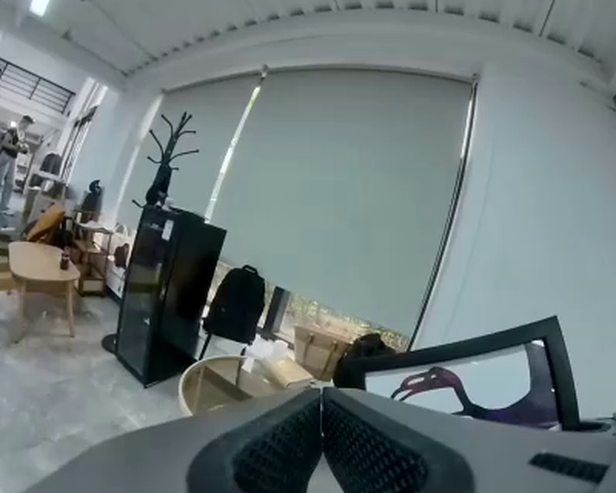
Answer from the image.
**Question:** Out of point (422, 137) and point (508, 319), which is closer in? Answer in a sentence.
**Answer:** Looking at point (422, 137) and point (508, 319), what sits nearer the lens is point (508, 319).

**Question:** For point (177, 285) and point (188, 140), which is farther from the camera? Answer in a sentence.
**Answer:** Out of point (177, 285) and point (188, 140), the one further from the camera is point (188, 140).

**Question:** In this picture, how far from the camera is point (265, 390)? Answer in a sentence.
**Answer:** The distance between the camera and point (265, 390) comes out to 94 centimeters.

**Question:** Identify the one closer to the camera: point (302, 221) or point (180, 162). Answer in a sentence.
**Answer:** In the comparison between point (302, 221) and point (180, 162), the closer to the camera is point (302, 221).

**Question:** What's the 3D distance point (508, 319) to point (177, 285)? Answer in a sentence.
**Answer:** A string stretched from point (508, 319) to point (177, 285) would measure 174 centimeters.

